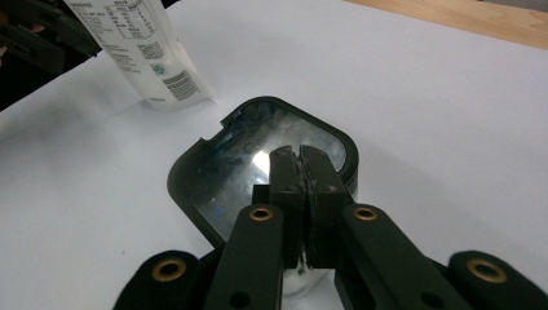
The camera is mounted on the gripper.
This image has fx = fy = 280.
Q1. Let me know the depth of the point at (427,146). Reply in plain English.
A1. The distance between the lens and the point at (427,146) is 20.9 centimeters.

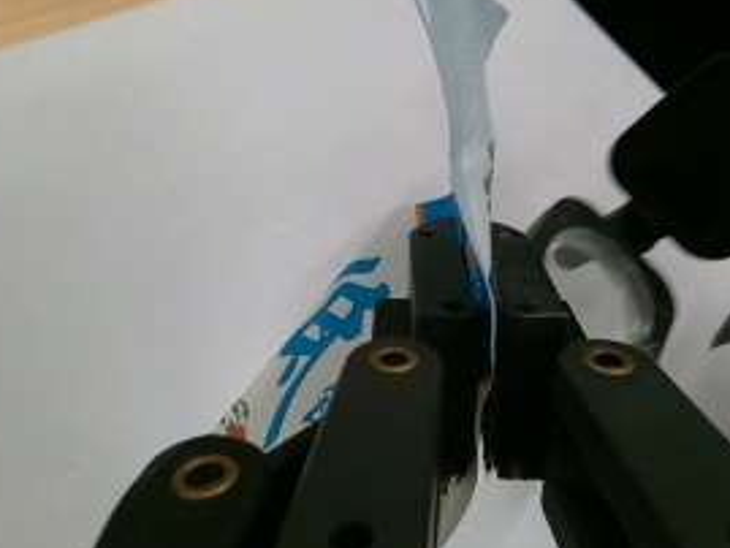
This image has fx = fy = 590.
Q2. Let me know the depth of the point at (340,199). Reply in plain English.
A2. The distance between the lens and the point at (340,199) is 30.7 centimeters.

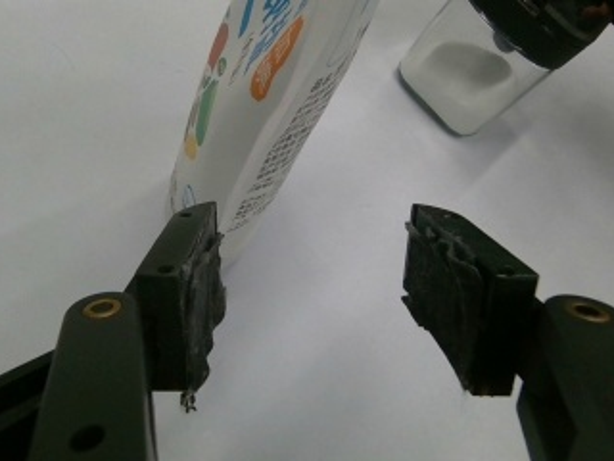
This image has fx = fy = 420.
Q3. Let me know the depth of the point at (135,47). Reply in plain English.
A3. The distance between the lens and the point at (135,47) is 20.9 centimeters.

